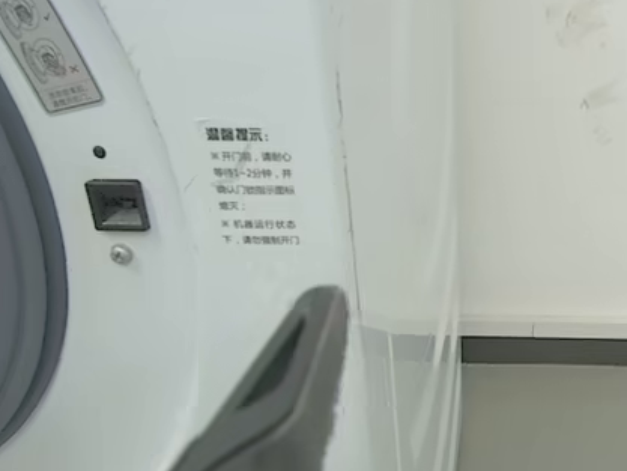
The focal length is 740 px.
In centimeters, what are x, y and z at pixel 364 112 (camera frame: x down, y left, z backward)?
(-5.0, -2.1, -30.6)

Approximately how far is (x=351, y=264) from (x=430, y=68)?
0.893 ft

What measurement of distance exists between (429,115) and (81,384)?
0.952ft

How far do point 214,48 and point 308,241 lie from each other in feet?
0.250

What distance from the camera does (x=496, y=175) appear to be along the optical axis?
0.892 m

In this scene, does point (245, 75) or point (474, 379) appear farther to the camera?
point (474, 379)

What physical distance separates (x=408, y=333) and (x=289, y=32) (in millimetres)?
221

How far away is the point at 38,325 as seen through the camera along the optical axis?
0.366m

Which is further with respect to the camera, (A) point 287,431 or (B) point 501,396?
(B) point 501,396

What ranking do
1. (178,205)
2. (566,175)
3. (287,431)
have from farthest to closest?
(566,175)
(178,205)
(287,431)

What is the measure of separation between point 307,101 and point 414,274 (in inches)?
8.40

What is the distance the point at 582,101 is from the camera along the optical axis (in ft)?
2.705

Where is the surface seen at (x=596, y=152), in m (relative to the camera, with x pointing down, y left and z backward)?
(-0.101, -0.333, -0.843)

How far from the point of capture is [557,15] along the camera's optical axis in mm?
798

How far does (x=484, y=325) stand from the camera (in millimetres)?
969

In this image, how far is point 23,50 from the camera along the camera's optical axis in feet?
1.014

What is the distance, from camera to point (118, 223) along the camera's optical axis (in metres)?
0.331

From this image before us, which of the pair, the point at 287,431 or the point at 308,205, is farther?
the point at 308,205

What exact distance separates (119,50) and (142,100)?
0.028 metres

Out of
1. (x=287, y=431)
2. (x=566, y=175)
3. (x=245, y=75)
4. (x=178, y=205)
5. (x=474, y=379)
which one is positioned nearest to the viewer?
(x=287, y=431)

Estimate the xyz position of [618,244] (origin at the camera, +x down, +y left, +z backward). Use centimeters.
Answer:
(1.0, -37.8, -87.7)

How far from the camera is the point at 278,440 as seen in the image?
3.39 inches

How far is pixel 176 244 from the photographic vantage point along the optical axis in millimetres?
325
